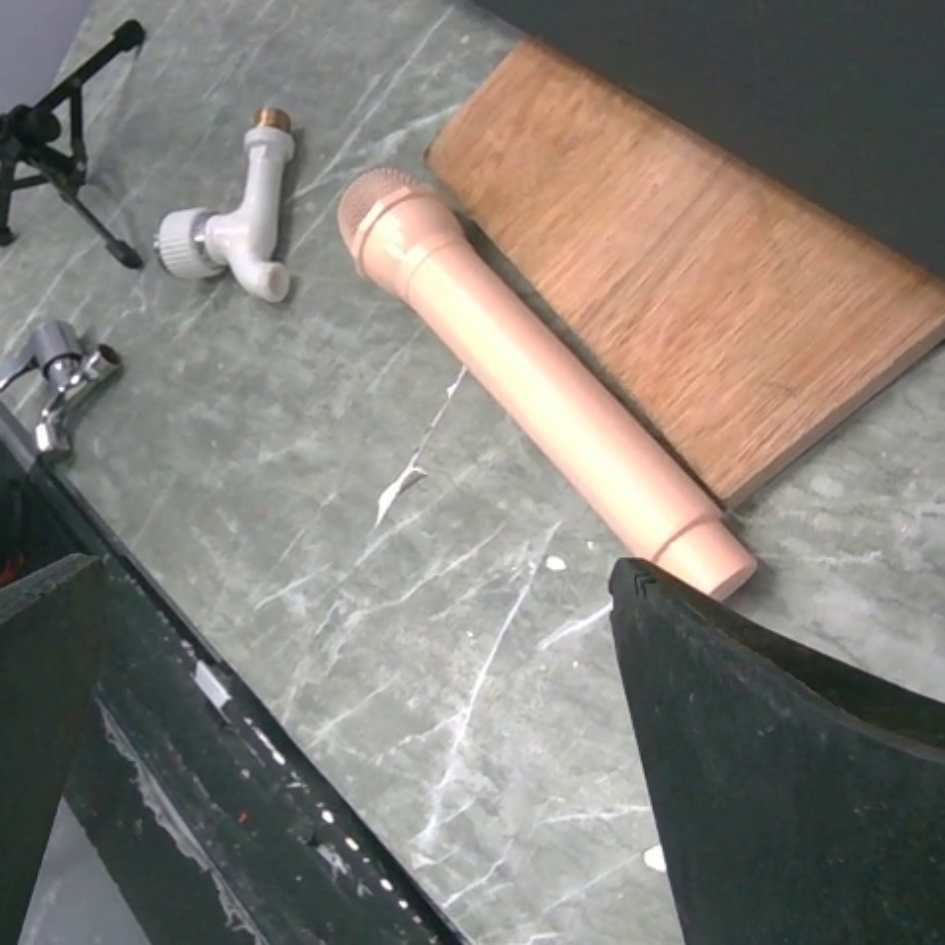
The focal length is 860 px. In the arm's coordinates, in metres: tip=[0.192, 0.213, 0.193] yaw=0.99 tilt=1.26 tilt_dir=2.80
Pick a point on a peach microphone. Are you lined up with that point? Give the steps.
Peach microphone: pixel (404, 234)
Going straight down, the gripper lands at: (701, 656)
Error right in the image ≈ -0.087 m
Error up in the image ≈ 0.173 m
Image right, in the arm's axes = (cos(yaw), sin(yaw)) = (cos(0.99), sin(0.99)) = (0.549, 0.836)
Image up, in the arm's axes = (-sin(yaw), cos(yaw)) = (-0.836, 0.549)
Move = error right × image right + error up × image up = -0.087 × (0.549, 0.836) + 0.173 × (-0.836, 0.549) = (-0.192, 0.022) m
New position = tip + move = (0.192, 0.213) + (-0.192, 0.022) = (0.000, 0.235) m
Length of the move = √((-0.192)² + 0.022²) = 0.193 m
Lined up (within 0.02 m)? 0.193 ≥ 0.02, so no
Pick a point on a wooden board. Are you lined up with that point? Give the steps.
Wooden board: pixel (746, 313)
Going straight down, the gripper lands at: (701, 656)
Error right in the image ≈ 0.032 m
Error up in the image ≈ 0.112 m
Image right, in the arm's axes = (cos(yaw), sin(yaw)) = (cos(0.99), sin(0.99)) = (0.549, 0.836)
Image up, in the arm's axes = (-sin(yaw), cos(yaw)) = (-0.836, 0.549)
Move = error right × image right + error up × image up = 0.032 × (0.549, 0.836) + 0.112 × (-0.836, 0.549) = (-0.076, 0.088) m
New position = tip + move = (0.192, 0.213) + (-0.076, 0.088) = (0.116, 0.301) m
Length of the move = √((-0.076)² + 0.088²) = 0.116 m
Lined up (within 0.02 m)? 0.116 ≥ 0.02, so no
